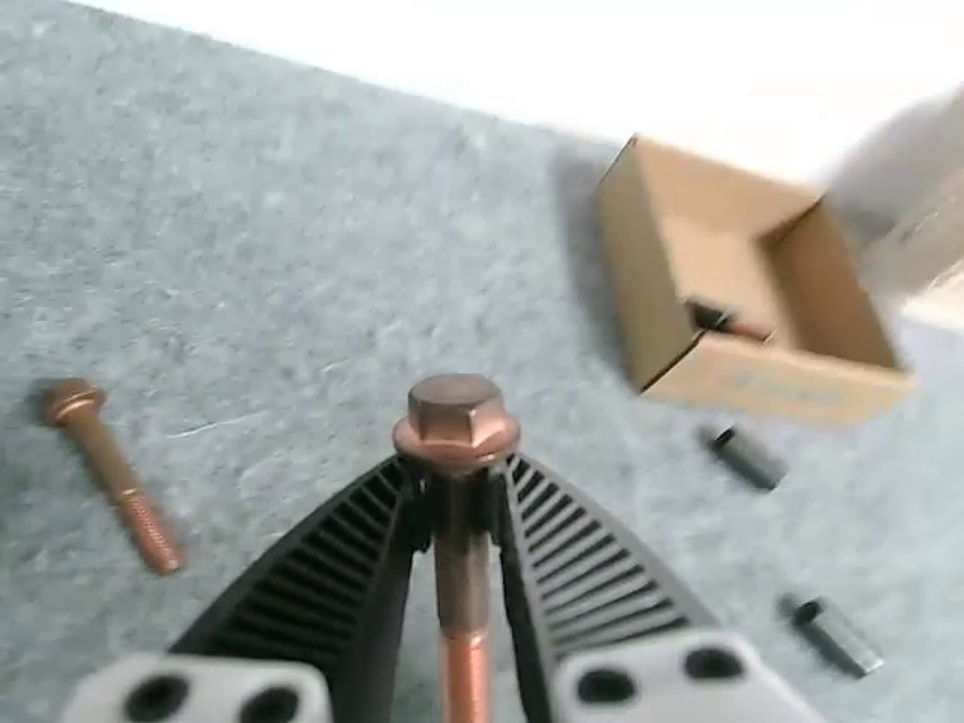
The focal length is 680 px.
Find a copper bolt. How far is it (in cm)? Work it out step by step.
Pixel: (71, 402)
Edge pixels: (57, 383), (183, 560)
Size in pixels = √((183 − 57)² + (560 − 383)²) = 217 px
Physical size ≈ 7.5 cm
Distance = focal length × physical size ÷ size in pixels = 680 × 7.5 ÷ 217 = 23.5 cm
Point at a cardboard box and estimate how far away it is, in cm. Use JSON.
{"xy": [704, 229], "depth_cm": 48.5}
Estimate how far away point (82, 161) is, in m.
0.308
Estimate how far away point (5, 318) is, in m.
0.253
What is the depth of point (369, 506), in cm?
11.4
